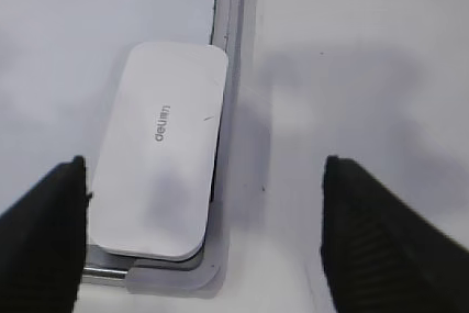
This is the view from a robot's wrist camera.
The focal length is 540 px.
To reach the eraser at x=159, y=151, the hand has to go left.
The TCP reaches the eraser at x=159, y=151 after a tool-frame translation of 0.021 m to the left, 0.079 m down and 0.148 m forward.
